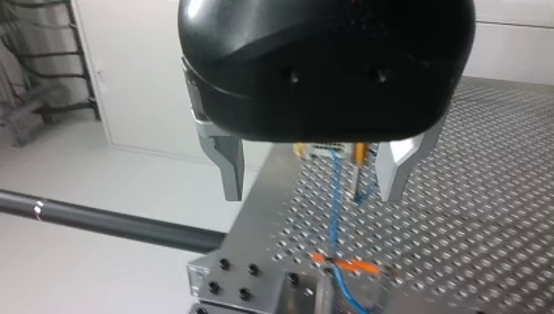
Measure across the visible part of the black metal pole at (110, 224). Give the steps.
Actual size ~ 2.9 cm
Edge pixels: (108, 235), (113, 212)
Size in pixels = sqrt((113 - 108)**2 + (235 - 212)**2) = 24 px
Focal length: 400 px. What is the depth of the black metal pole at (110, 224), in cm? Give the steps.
Depth = focal length * actual size / size in pixels = 400 * 2.9 / 24 = 48.3 cm
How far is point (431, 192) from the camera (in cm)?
52.0
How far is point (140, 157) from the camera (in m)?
1.819
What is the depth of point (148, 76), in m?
1.623
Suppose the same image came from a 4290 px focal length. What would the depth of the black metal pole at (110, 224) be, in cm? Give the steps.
Depth = focal length * actual size / size in pixels = 4290 * 2.9 / 24 = 518.4 cm
